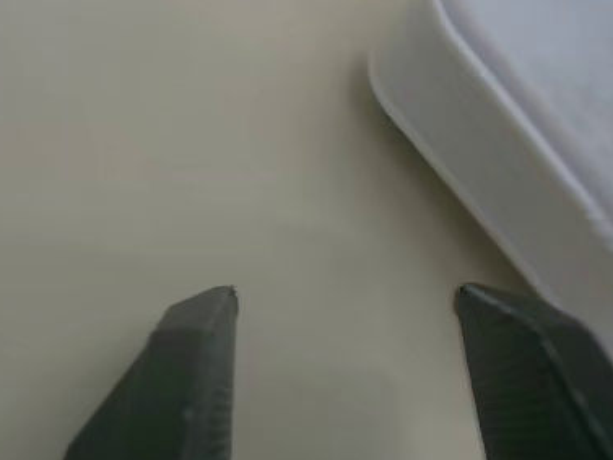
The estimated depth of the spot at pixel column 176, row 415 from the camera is 0.06 m.
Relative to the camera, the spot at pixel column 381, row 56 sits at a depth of 0.13 m.
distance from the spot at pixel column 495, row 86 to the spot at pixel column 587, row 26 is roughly 0.03 m
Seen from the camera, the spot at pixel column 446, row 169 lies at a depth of 0.13 m.
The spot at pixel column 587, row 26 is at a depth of 0.13 m.
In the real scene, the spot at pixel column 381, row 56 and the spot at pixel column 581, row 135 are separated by 0.04 m, point to point.
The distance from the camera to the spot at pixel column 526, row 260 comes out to 0.13 m.
